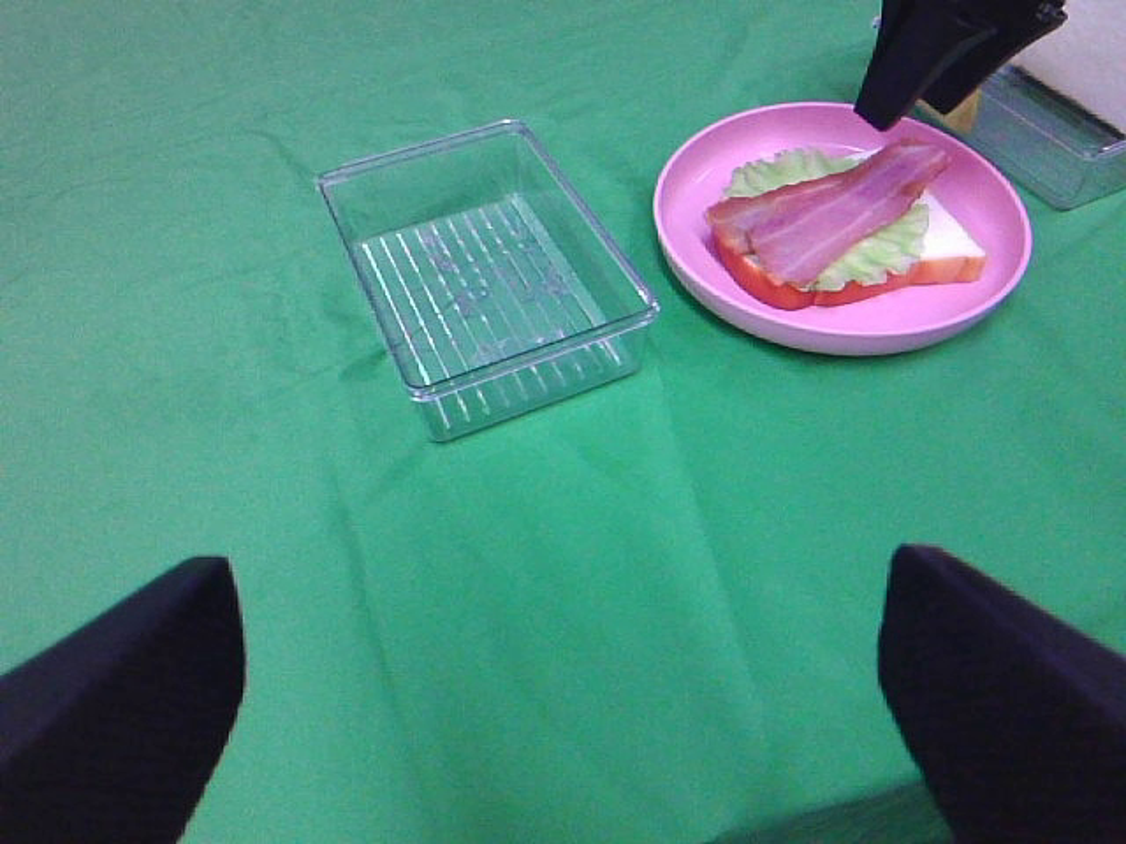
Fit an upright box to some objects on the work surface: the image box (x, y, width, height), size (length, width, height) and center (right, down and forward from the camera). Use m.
1. clear plastic container: [318, 120, 340, 321], [0.190, 0.130, 0.049], [-0.045, -0.086, 0.486] m

